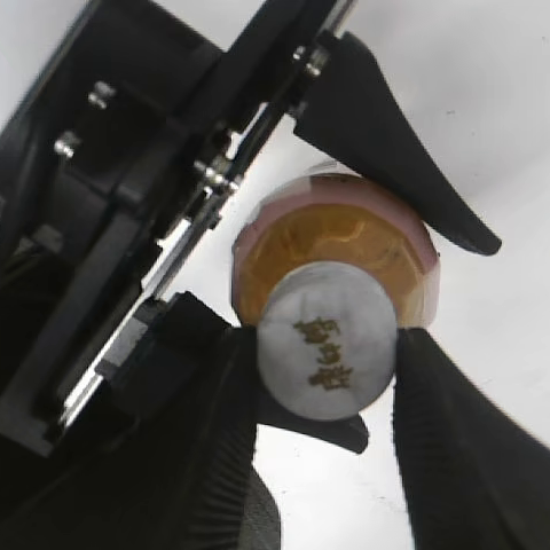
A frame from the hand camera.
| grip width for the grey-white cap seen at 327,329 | 2.7 cm |
